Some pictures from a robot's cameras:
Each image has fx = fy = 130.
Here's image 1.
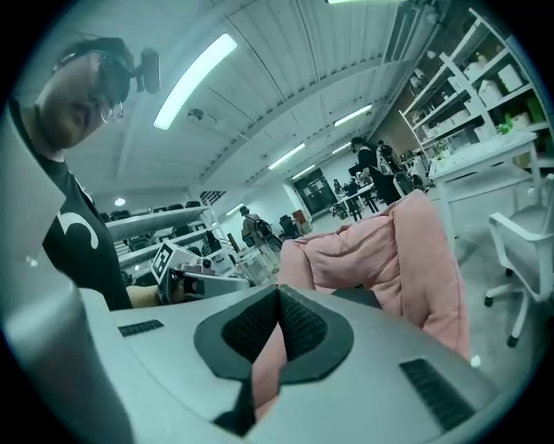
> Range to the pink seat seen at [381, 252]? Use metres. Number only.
0.35
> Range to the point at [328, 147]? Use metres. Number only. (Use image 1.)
4.66
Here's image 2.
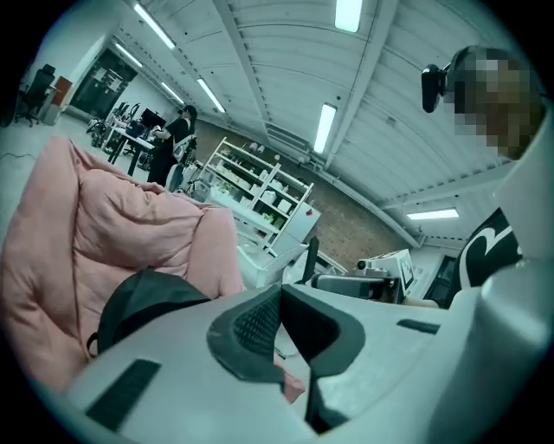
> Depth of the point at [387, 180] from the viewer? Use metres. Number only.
2.43
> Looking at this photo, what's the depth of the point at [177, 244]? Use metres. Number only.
0.35
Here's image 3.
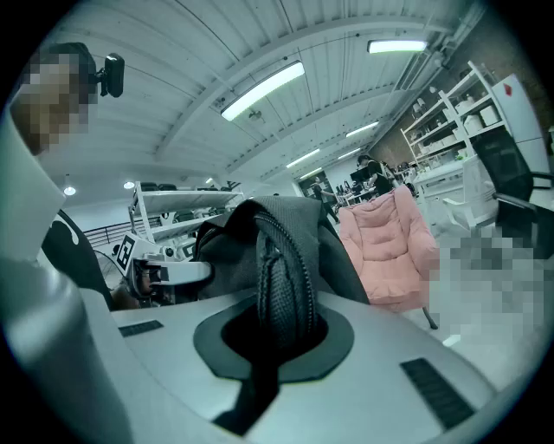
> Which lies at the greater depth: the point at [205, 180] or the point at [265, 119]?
point at [205, 180]
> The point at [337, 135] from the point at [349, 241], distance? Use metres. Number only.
4.78
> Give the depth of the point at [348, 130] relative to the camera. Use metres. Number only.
3.86
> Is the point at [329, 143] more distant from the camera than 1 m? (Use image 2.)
Yes
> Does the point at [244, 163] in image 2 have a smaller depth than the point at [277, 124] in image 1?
No
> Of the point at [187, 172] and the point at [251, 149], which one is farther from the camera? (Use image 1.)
point at [251, 149]
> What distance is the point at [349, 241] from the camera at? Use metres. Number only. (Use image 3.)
1.00
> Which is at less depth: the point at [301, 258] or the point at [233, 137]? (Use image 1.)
point at [301, 258]
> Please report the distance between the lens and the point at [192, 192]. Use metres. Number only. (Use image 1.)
2.79
